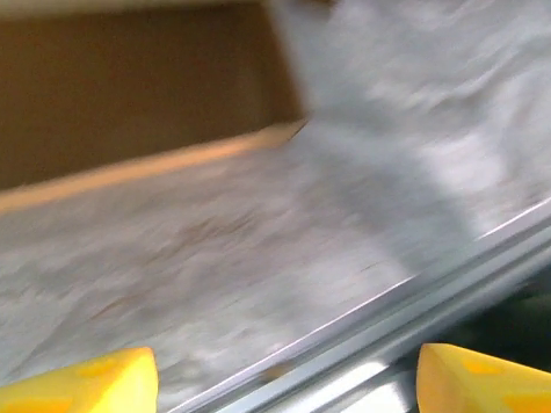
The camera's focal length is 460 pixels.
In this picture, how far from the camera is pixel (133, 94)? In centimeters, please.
28.3 centimeters.

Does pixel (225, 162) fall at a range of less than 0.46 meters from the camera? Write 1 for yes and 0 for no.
1

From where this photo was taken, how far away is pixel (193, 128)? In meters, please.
Pixel (193, 128) sits about 0.290 meters away.

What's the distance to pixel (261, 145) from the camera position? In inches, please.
Its depth is about 11.5 inches.

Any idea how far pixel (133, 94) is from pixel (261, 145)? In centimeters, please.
About 8.6 centimeters apart.

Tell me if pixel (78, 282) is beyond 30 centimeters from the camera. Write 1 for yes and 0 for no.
0

